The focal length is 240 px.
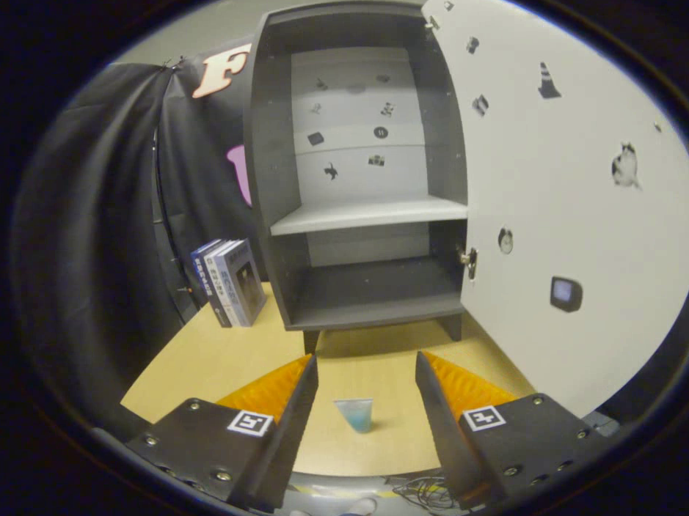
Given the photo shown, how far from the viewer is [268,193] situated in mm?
387

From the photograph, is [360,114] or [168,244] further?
[168,244]

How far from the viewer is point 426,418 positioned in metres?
0.30

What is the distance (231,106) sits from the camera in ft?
2.10

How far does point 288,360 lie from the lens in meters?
0.49

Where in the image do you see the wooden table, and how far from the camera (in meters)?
(215, 366), 0.468 meters

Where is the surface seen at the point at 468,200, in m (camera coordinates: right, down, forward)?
(0.196, -0.108, 0.339)

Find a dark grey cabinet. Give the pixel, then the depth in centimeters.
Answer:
(362,175), 60.4 centimeters

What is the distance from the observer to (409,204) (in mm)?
464

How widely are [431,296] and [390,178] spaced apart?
0.37 metres

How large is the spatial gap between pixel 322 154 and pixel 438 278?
467 mm

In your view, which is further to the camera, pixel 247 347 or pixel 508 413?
pixel 247 347

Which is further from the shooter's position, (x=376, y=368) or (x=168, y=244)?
(x=168, y=244)

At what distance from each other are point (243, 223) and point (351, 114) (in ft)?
1.84

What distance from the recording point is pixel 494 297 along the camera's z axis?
0.29m

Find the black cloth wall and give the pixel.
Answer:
(97, 211)

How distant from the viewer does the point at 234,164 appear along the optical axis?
0.74 m

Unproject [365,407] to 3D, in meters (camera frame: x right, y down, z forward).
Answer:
(0.022, 0.227, 0.259)

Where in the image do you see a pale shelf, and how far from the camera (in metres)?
[368,214], 0.396 metres

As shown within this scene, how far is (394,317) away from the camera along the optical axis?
0.41 meters

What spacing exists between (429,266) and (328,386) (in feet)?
1.32
